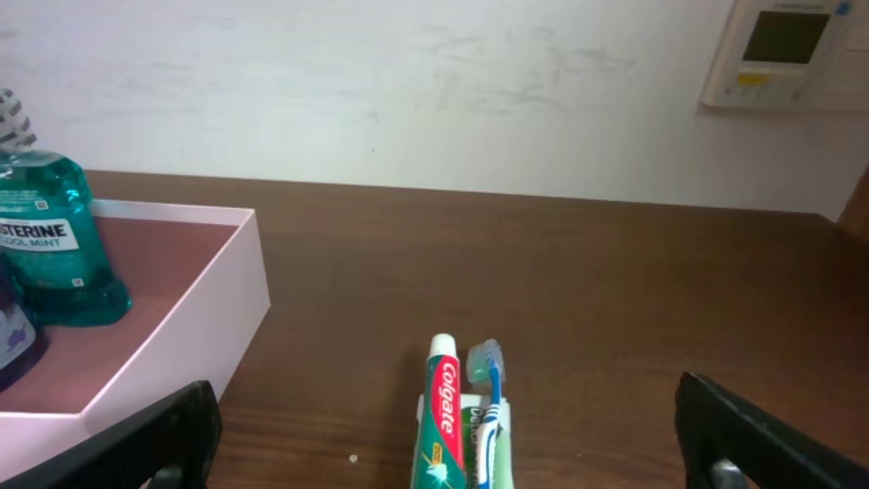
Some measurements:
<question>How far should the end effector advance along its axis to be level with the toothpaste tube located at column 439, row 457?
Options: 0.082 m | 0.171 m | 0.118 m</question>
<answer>0.082 m</answer>
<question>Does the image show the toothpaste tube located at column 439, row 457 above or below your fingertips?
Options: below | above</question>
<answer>below</answer>
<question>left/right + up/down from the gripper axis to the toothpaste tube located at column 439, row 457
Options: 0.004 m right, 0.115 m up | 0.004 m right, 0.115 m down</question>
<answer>0.004 m right, 0.115 m down</answer>
